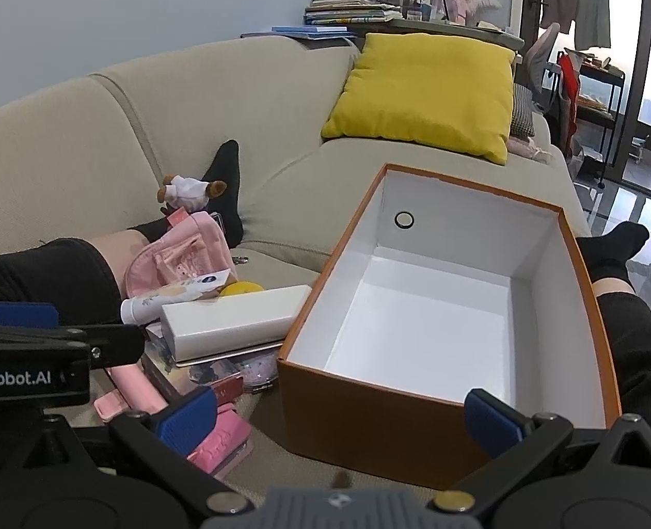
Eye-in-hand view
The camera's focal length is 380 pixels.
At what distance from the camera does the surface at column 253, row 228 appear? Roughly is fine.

24 in

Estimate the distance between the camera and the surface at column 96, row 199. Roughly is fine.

18 in

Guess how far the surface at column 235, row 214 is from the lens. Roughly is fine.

24 in

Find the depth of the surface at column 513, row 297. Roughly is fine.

18 in

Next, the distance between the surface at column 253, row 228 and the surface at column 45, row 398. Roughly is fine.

20 in

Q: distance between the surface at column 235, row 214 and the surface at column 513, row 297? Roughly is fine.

17 in

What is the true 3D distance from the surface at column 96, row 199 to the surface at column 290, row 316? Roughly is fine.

12 in

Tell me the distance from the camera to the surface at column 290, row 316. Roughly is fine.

15 in

